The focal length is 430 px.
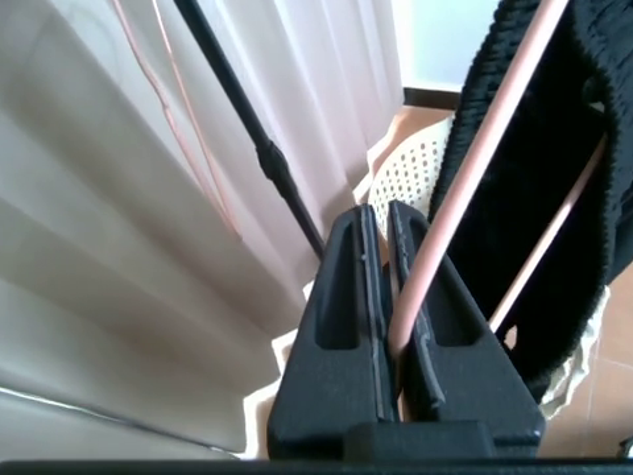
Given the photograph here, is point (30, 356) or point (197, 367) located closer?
point (30, 356)

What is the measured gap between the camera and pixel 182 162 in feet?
2.673

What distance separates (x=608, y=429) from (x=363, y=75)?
1164 mm

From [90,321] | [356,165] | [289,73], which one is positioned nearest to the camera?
[90,321]

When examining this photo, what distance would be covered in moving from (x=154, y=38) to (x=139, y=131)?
150 mm

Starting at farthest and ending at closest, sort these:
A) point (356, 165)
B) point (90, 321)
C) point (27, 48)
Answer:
point (356, 165)
point (90, 321)
point (27, 48)

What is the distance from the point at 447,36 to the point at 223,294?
113.2cm

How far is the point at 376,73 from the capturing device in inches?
56.12

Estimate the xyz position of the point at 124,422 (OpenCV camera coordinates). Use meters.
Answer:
(-0.381, 0.370, 0.886)

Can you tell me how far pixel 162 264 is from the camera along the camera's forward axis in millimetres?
865

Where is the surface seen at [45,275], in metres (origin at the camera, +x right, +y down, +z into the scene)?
(-0.404, 0.057, 0.675)

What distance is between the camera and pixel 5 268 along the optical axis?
62.2 centimetres

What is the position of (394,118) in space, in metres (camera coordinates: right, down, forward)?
(0.307, -0.464, 1.667)

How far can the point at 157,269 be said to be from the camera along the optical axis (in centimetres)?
85.8

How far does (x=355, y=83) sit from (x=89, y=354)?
1.001 metres

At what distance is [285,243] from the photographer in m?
1.211

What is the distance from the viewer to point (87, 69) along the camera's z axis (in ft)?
2.071

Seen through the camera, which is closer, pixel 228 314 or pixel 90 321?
pixel 90 321

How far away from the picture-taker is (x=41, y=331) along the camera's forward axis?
27.31 inches

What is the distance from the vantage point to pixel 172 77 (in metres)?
0.763

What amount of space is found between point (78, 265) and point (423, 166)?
3.121 feet

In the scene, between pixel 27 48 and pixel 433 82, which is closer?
pixel 27 48

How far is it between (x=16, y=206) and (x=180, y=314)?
1.330ft
